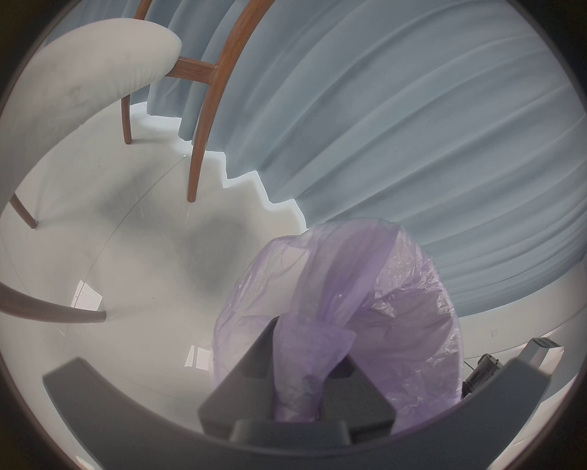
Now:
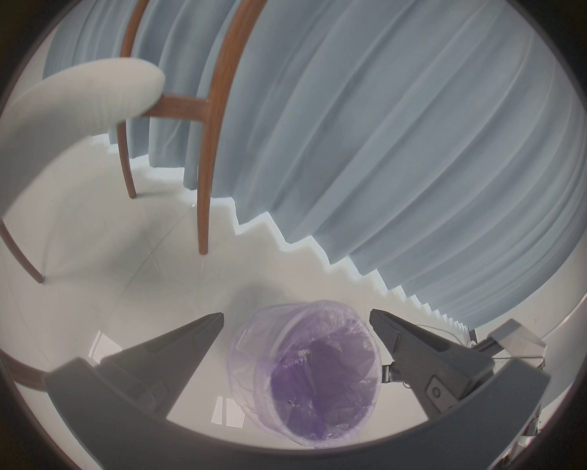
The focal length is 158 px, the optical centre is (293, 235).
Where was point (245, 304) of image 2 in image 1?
[224, 251]
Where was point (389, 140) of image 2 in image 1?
[381, 125]
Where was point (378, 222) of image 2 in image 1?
[355, 198]
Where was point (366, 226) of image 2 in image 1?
[345, 199]
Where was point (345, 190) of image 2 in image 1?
[330, 162]
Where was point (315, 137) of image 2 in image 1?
[312, 108]
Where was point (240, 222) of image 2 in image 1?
[229, 176]
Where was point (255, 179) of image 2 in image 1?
[248, 138]
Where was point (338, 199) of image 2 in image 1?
[323, 170]
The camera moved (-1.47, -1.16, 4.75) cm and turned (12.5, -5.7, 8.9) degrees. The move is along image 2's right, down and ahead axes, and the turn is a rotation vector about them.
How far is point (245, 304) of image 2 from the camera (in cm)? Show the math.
In image 1: (224, 251)
Lens distortion: small
Without the rotation = (224, 251) rotated by (-12.5, 5.7, -8.9) degrees = (245, 295)
Parallax in y = 295 - 304 = -9 px, too small to triangulate
Depth ~ 40.7 cm
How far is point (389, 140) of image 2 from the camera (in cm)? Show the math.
In image 1: (381, 125)
Lens distortion: too large to triangulate
Depth ~ 32.0 cm
